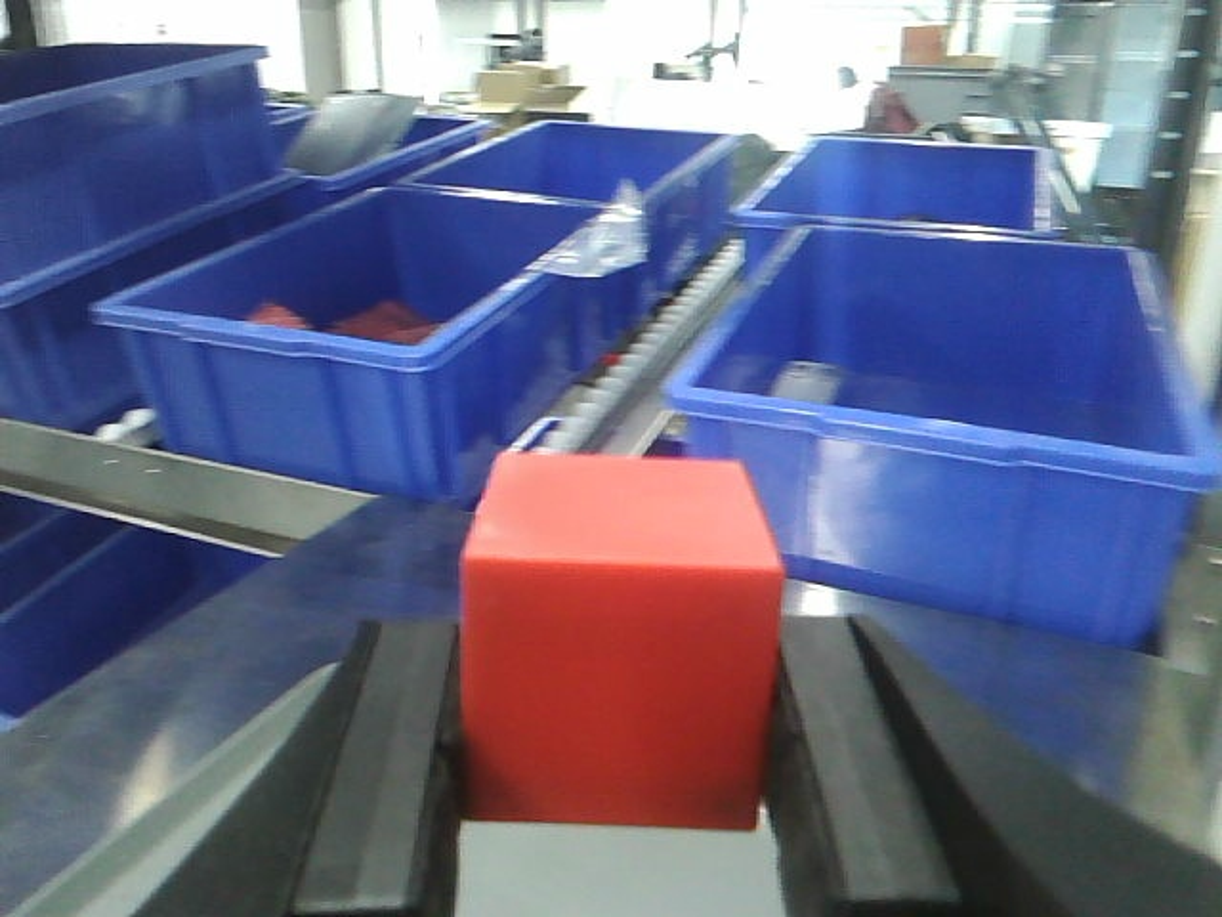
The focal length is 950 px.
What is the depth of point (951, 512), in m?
0.634
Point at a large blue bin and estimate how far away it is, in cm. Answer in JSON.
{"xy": [371, 415], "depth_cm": 79.5}
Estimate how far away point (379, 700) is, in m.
0.099
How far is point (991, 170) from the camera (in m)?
1.354
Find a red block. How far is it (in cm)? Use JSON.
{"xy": [621, 577], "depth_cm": 9.7}
